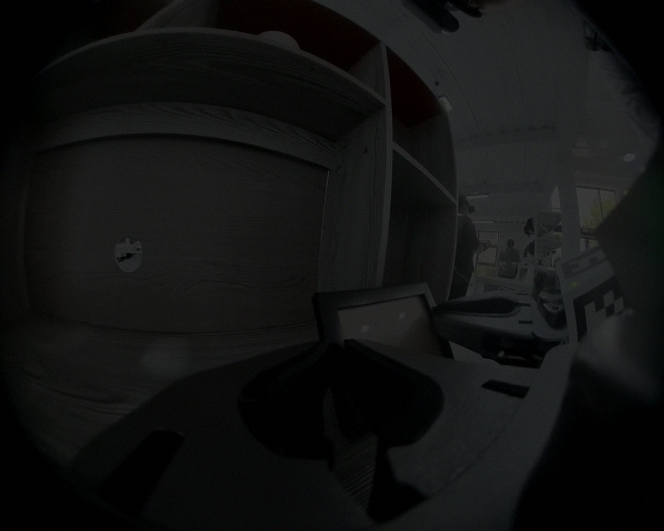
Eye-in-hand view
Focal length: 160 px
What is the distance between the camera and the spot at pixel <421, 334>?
14.0 centimetres
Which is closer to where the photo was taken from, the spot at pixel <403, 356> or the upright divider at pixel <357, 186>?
The spot at pixel <403, 356>
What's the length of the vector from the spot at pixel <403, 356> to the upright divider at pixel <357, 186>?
19.5 centimetres
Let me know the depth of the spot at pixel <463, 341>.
11.6 centimetres
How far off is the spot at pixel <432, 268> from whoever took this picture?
34.2 centimetres
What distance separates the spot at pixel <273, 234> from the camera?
23.0 centimetres
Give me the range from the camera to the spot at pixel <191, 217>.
16.4 centimetres
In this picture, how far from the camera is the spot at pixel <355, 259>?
19.4 centimetres
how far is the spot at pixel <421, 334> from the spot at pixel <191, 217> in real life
31.3 centimetres
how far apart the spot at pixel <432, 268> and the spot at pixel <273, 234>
35.4 centimetres
